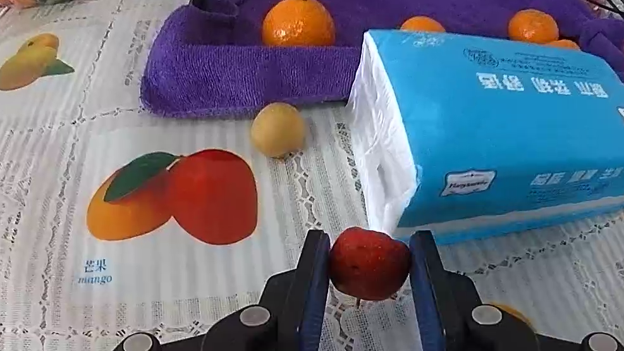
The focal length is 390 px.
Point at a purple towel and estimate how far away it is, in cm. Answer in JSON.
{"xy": [208, 65], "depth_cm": 17.3}
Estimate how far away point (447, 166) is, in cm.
12.2
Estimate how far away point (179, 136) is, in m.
0.181
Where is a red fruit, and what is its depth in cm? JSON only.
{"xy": [369, 264], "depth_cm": 10.7}
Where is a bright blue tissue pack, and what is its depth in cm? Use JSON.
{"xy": [475, 136], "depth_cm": 13.1}
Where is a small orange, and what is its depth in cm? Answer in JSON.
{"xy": [531, 24], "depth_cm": 27.7}
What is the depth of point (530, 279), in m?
0.160
